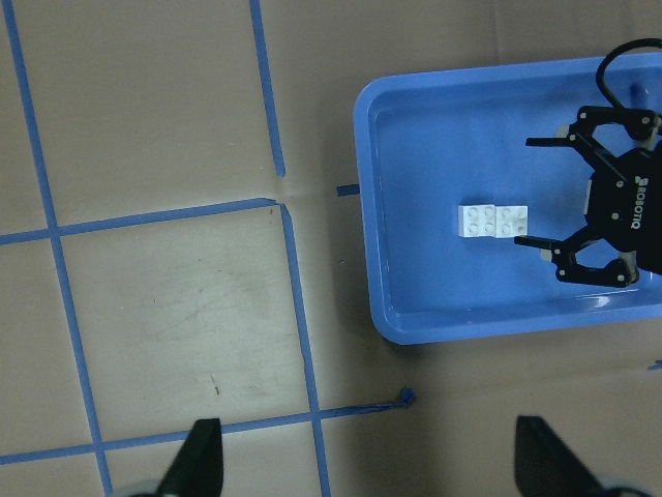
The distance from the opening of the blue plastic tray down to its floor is 3.1cm.
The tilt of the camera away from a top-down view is 7 degrees.
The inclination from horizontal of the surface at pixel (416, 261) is 1 degree.
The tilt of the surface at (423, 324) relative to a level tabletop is 70 degrees.
